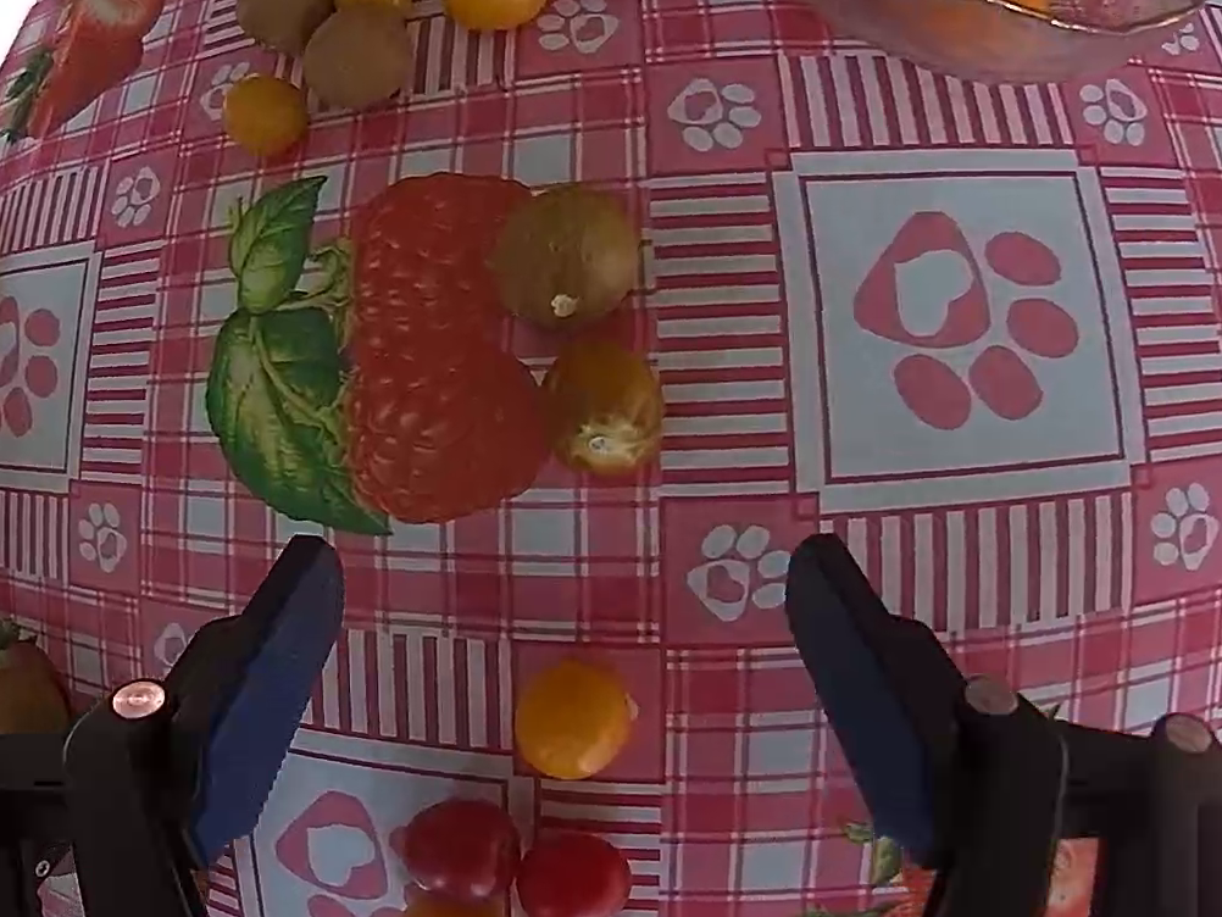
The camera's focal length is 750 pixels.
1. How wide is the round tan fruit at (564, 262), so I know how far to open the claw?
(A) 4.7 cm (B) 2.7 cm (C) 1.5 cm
B
